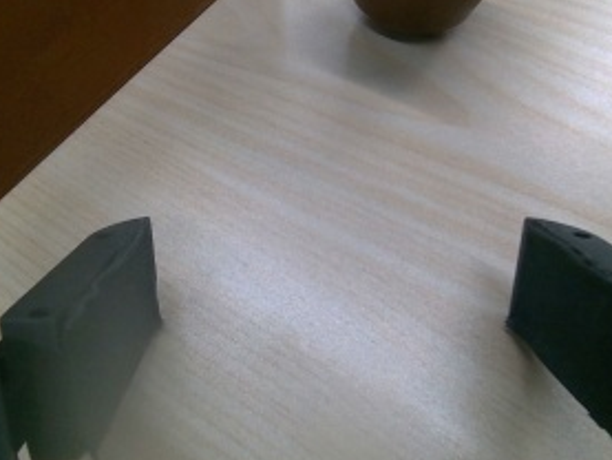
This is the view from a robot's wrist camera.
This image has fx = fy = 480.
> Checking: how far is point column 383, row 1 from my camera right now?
0.127 meters
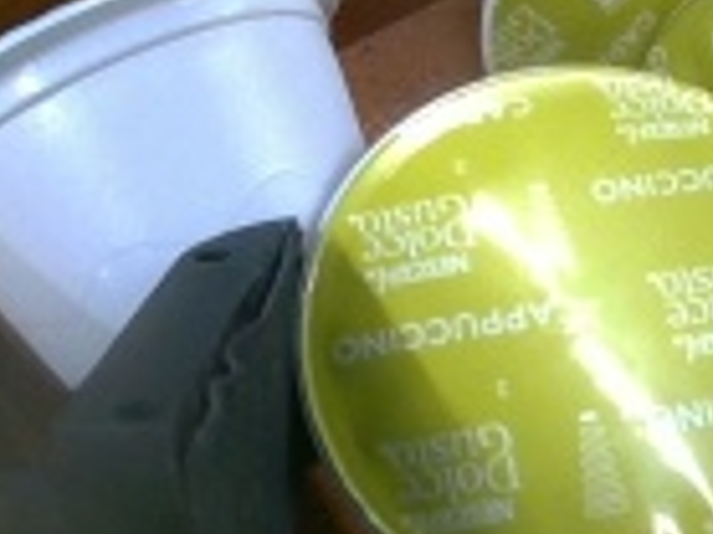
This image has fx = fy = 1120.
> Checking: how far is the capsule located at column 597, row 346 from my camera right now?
0.083 meters
